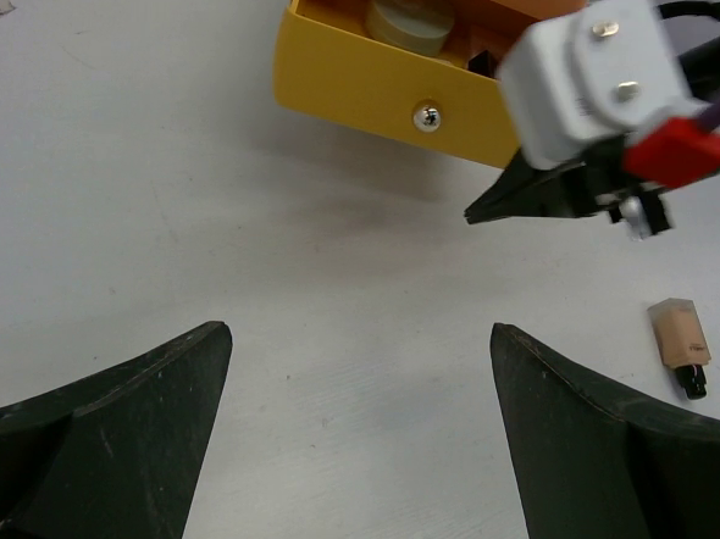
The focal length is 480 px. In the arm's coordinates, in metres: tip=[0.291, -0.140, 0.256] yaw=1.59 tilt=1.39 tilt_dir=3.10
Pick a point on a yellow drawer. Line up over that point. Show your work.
Yellow drawer: pixel (361, 87)
Where the gripper would land: (268, 450)
Gap right in the image ≈ 0.022 m
Gap up in the image ≈ 0.225 m
Image right, in the arm's axes = (cos(yaw), sin(yaw)) = (cos(1.59), sin(1.59)) = (-0.019, 1.000)
Image up, in the arm's axes = (-sin(yaw), cos(yaw)) = (-1.000, -0.019)
Move = gap right × image right + gap up × image up = 0.022 × (-0.019, 1.000) + 0.225 × (-1.000, -0.019) = (-0.225, 0.018) m
Target = tip + move = (0.291, -0.140) + (-0.225, 0.018) = (0.066, -0.122) m
Length of the move = √((-0.225)² + 0.018²) = 0.226 m
Lined up before moving (within 0.02 m)? 0.226 ≥ 0.02, so no
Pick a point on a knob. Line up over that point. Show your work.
Knob: pixel (425, 115)
Where the gripper would land: (268, 450)
Gap right in the image ≈ 0.070 m
Gap up in the image ≈ 0.212 m
Image right, in the arm's axes = (cos(yaw), sin(yaw)) = (cos(1.59), sin(1.59)) = (-0.019, 1.000)
Image up, in the arm's axes = (-sin(yaw), cos(yaw)) = (-1.000, -0.019)
Move = gap right × image right + gap up × image up = 0.070 × (-0.019, 1.000) + 0.212 × (-1.000, -0.019) = (-0.213, 0.066) m
Target = tip + move = (0.291, -0.140) + (-0.213, 0.066) = (0.078, -0.074) m
Length of the move = √((-0.213)² + 0.066²) = 0.223 m
Lined up before moving (within 0.02 m)? 0.223 ≥ 0.02, so no
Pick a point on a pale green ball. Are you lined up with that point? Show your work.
Pale green ball: pixel (409, 21)
Where the gripper would land: (268, 450)
Gap right in the image ≈ 0.062 m
Gap up in the image ≈ 0.323 m
Image right, in the arm's axes = (cos(yaw), sin(yaw)) = (cos(1.59), sin(1.59)) = (-0.019, 1.000)
Image up, in the arm's axes = (-sin(yaw), cos(yaw)) = (-1.000, -0.019)
Move = gap right × image right + gap up × image up = 0.062 × (-0.019, 1.000) + 0.323 × (-1.000, -0.019) = (-0.324, 0.056) m
Target = tip + move = (0.291, -0.140) + (-0.324, 0.056) = (-0.033, -0.084) m
Length of the move = √((-0.324)² + 0.056²) = 0.329 m
Lined up (within 0.02 m)? 0.329 ≥ 0.02, so no
